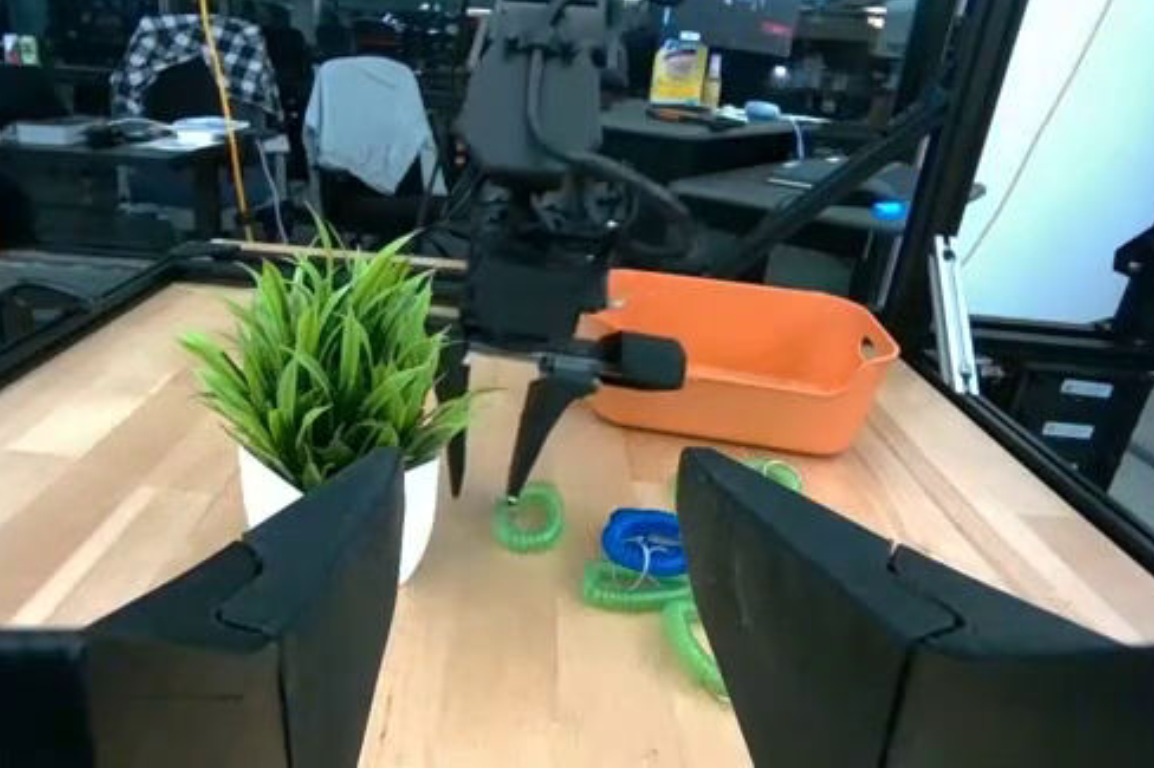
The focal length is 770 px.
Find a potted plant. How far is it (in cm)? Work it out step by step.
Position in the image: (315, 379)
Opposite edges: (240, 449), (433, 378)
Span in the image = sqrt((433 - 240)**2 + (449 - 378)**2) = 206 px
Real span ~ 8.3 cm
Depth = focal length * real span / span in the image = 770 * 8.3 / 206 = 31.0 cm
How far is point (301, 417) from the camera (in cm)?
29.8
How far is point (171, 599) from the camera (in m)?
0.062
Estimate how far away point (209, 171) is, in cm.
121.9
